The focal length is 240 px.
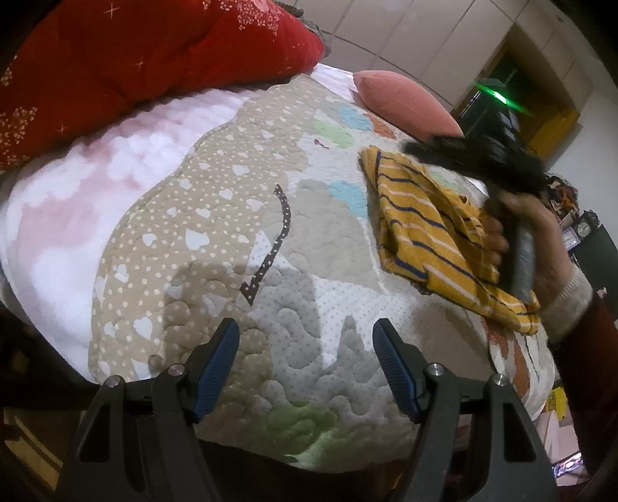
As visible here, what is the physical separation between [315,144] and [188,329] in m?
0.28

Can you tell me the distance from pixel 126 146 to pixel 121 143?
0.01 meters

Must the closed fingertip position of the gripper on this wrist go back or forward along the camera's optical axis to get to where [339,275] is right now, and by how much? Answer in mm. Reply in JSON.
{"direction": "forward", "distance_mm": 49}

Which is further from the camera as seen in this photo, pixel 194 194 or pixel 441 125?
pixel 441 125

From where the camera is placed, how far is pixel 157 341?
107mm

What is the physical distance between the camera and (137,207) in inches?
5.50

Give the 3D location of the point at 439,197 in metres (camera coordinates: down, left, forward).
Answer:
(-0.078, -0.170, 0.262)

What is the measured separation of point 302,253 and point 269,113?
24.4cm

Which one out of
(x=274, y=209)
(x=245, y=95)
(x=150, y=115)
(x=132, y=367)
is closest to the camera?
(x=132, y=367)

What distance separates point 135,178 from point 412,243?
0.26m

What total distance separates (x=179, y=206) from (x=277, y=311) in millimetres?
107

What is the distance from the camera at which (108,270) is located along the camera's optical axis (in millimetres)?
110

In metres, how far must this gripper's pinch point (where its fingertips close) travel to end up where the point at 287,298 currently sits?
0.02

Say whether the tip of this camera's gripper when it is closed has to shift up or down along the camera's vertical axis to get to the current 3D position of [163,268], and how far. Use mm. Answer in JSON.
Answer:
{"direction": "up", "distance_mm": 28}

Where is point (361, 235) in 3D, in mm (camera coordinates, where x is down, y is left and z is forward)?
(-22, -54, 226)

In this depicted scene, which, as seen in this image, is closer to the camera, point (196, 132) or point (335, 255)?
point (335, 255)

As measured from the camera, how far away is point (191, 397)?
0.202 feet

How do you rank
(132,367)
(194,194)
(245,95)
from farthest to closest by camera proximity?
(245,95), (194,194), (132,367)

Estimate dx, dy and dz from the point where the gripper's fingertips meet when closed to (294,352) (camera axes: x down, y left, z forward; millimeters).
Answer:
(22, 6, 3)

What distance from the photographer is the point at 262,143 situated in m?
0.25

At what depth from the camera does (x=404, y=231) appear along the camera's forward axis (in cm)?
21.1

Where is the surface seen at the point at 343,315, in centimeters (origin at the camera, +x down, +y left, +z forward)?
(3.9, -2.6, 16.0)

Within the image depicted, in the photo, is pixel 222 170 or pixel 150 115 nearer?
pixel 222 170

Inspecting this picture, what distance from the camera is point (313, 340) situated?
5.59 inches

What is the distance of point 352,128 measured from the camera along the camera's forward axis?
422 millimetres

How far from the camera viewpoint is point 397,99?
512 millimetres

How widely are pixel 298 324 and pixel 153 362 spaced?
0.301 ft
